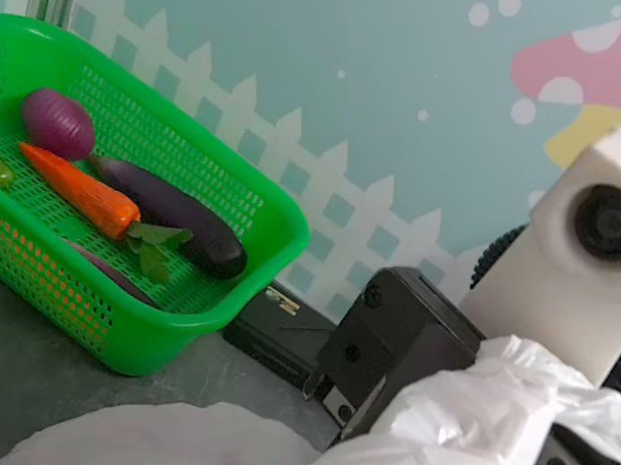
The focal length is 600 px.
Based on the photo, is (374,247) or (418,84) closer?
(418,84)

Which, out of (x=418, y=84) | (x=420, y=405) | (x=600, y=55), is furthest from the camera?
(x=418, y=84)

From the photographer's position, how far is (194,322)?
1.359 ft

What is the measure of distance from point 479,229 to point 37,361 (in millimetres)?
433

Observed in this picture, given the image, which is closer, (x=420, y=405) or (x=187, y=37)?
(x=420, y=405)

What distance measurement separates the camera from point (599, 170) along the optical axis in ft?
0.498

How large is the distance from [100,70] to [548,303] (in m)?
0.580

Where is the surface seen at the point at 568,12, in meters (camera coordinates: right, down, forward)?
(0.229, -0.179, 0.540)

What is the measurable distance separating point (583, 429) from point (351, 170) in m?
0.520

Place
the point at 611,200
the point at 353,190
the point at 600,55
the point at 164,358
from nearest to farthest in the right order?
the point at 611,200
the point at 164,358
the point at 600,55
the point at 353,190

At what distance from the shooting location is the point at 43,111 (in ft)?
1.959

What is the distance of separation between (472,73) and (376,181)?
5.53 inches

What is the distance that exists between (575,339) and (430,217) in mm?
473

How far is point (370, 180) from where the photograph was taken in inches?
25.69

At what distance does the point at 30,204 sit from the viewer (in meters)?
0.565

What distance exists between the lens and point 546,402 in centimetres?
13.5

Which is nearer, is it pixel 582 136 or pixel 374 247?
pixel 582 136

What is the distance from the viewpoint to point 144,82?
2.341ft

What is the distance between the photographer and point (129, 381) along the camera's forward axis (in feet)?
1.550

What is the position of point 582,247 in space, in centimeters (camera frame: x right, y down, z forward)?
(7.3, 0.4, 16.0)

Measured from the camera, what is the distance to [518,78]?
570 mm

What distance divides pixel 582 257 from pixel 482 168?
0.464 m

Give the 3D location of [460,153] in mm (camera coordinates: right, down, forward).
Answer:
(153, -73, 610)
